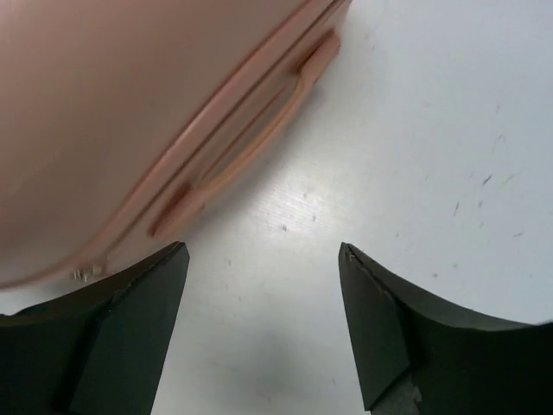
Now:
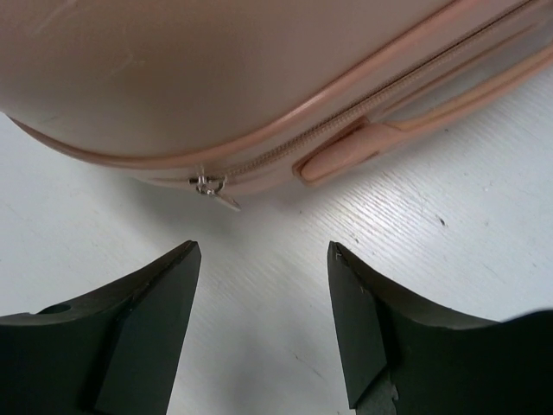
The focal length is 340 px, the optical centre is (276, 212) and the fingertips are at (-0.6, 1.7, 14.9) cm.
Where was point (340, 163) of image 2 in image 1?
[178, 222]
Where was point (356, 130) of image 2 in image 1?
[184, 195]
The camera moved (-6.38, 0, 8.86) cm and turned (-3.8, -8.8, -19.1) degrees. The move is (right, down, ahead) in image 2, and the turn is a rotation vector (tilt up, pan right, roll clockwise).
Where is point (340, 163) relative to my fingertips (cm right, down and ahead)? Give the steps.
Same point in image 1: (178, 222)
Lens distortion: small
With the camera's turn undone = (178, 222) rotated by (3.8, 8.8, 19.1) degrees = (237, 177)
Parallax in x = 237 - 340 = -103 px
Pixels from centre = 237 - 276 = -39 px
Depth = (focal length · move right - pixels from centre · move ahead) / parallax = (340 · (-6.38) - (-39) · 8.86) / (-103) = (-2169.2 - (-345.54)) / (-103) = -1823.66 / (-103) = 17.7 cm
Right of the camera = (x - centre x) · depth / focal length = (340 - 276) · 17.7 / 340 = 3.3 cm
Down from the camera = (y - centre y) · depth / focal length = (163 - 212) · 17.7 / 340 = -2.6 cm
From the fingertips = (right, down, depth) - fingertips = (3.3, -2.6, 17.7) - (-0.6, 1.7, 14.9) = (3.9, -4.3, 2.8) cm
Would closing now pinch that exact spot? no
